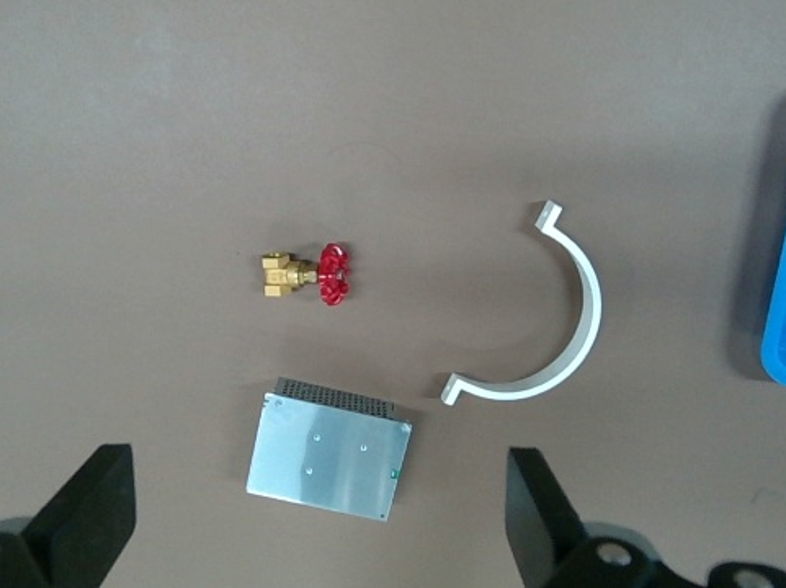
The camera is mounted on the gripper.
Operator: How far forward along the approach axis does the red valve at (x=334, y=263) sit relative to the gripper's fingertips? Measure in centimetres.
Robot: 35.9
Operator: Check the distance from my fingertips to the metal box at (x=330, y=446). Measure in centimetres.
Robot: 40.6
